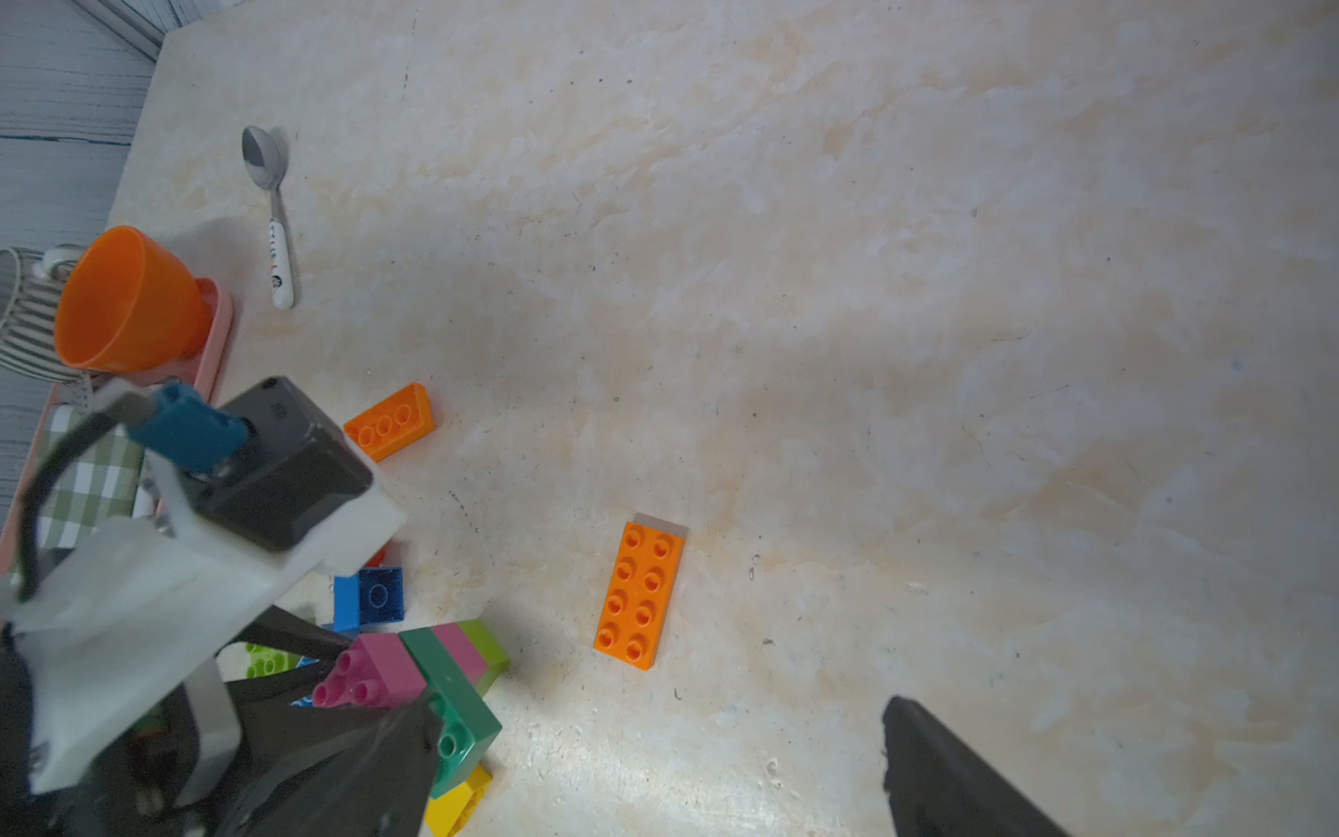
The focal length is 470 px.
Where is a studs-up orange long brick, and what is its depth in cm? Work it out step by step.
Position in the image: (634, 608)
Edges: (608, 589), (667, 604)
Size in pixels = sqrt((667 - 608)^2 + (604 - 589)^2) = 61 px
Physical size ≈ 3.2 cm
Distance from the camera = focal length * physical size / size in pixels = 470 * 3.2 / 61 = 24.7 cm
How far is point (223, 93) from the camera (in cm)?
47.8
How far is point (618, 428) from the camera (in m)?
0.27
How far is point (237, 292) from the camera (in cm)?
40.8
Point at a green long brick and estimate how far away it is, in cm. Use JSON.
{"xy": [495, 658], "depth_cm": 25.5}
